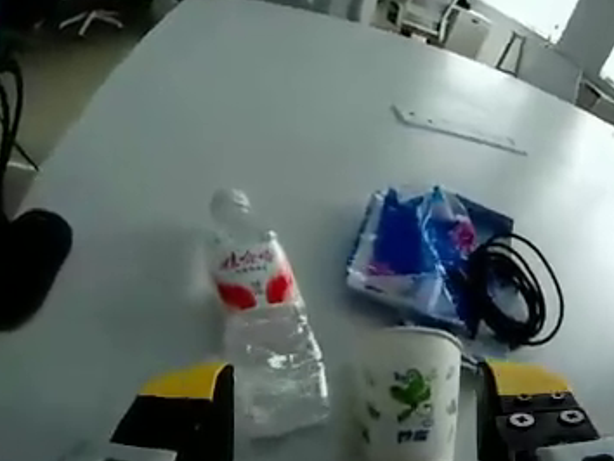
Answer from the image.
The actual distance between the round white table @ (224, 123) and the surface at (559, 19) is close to 3681 mm.
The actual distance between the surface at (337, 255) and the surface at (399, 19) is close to 3338 mm.
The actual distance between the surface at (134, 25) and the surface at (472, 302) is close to 3165 mm.
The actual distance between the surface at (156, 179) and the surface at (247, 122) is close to 148 mm.
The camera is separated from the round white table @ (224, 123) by 409 mm.
